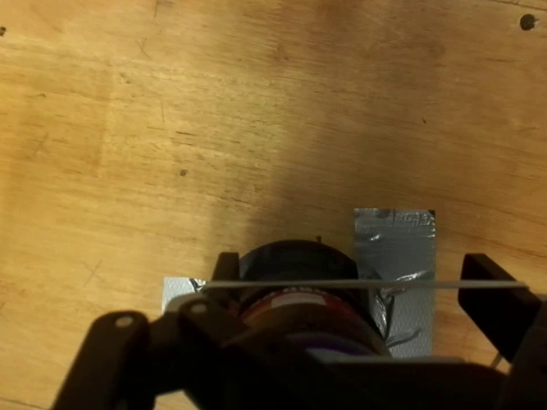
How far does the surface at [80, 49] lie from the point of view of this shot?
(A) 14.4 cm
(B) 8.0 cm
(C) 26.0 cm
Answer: C
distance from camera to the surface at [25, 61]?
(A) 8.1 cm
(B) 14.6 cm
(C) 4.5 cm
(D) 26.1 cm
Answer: D
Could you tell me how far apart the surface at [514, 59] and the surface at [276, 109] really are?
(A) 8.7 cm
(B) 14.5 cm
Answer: B
